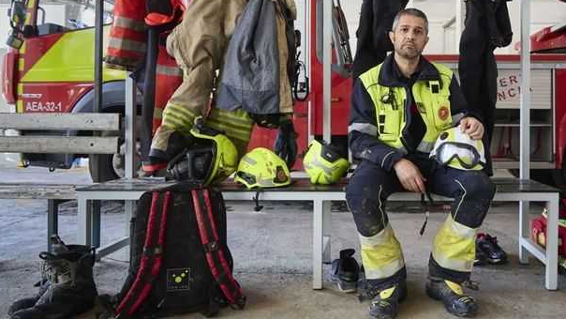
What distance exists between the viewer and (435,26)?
40.0 ft

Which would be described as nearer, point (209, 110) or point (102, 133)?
point (209, 110)

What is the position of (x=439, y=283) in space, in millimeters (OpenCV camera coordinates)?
(705, 561, 2059)

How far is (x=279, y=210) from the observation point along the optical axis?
4796mm

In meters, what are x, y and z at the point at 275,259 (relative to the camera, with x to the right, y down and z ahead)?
(-0.05, 0.63, 2.87)

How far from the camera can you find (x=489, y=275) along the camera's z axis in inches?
98.5

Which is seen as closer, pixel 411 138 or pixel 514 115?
pixel 411 138

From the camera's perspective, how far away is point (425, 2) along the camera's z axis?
1161 centimetres

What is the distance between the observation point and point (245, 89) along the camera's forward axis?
2309 mm

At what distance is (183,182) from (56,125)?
1.06 meters

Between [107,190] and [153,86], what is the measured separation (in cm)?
73

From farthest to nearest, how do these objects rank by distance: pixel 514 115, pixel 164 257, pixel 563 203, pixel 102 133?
pixel 514 115 > pixel 102 133 > pixel 563 203 > pixel 164 257

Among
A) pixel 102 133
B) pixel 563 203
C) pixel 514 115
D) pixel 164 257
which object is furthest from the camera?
pixel 514 115

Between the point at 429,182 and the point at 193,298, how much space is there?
121 centimetres

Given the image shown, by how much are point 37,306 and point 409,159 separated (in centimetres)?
177

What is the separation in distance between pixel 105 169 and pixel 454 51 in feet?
30.5

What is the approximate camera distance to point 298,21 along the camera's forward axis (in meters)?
4.38

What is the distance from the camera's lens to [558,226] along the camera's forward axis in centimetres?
233

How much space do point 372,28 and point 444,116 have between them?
2.76 feet

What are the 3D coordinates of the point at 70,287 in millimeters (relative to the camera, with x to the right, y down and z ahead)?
(-910, 549, 1968)

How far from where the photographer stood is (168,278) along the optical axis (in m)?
1.94

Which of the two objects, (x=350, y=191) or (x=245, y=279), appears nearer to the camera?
(x=350, y=191)

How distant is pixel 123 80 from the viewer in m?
4.37
